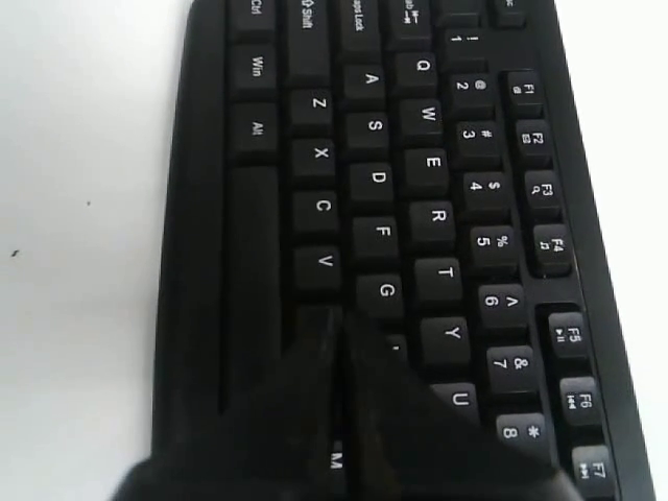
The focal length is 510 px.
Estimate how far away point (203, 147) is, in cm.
17.8
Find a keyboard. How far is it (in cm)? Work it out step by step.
Position in the image: (379, 161)
Opposite edges: (165, 236), (604, 251)
Size in the image = √((604 - 165)² + (251 - 236)²) = 439 px
Actual size ≈ 14.6 cm
Distance from the camera = focal length · actual size / size in the image = 510 · 14.6 / 439 = 17.0 cm
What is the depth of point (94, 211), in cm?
18.4
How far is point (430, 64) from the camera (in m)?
0.186
